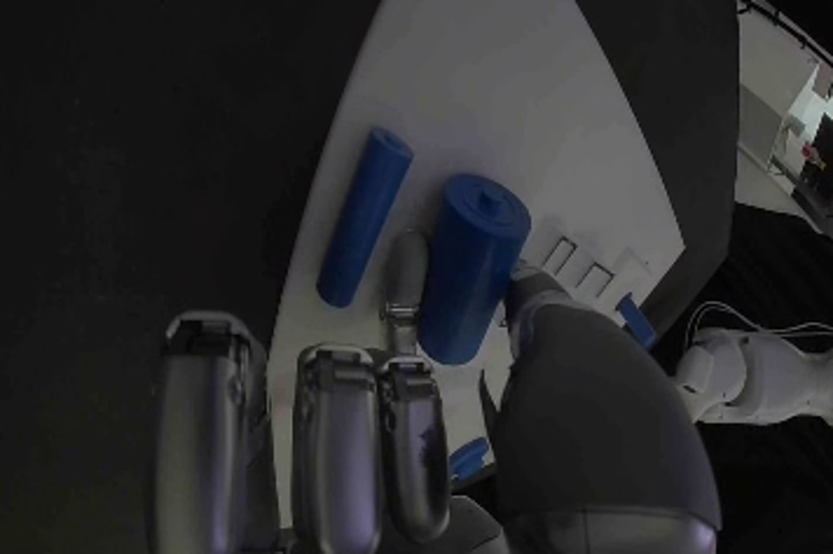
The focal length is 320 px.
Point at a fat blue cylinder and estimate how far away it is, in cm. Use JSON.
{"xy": [469, 265], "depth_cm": 10.1}
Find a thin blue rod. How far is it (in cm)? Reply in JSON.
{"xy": [363, 213], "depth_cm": 8.9}
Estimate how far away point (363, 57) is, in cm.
7.5
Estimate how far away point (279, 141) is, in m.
0.08
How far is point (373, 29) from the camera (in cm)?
7.1
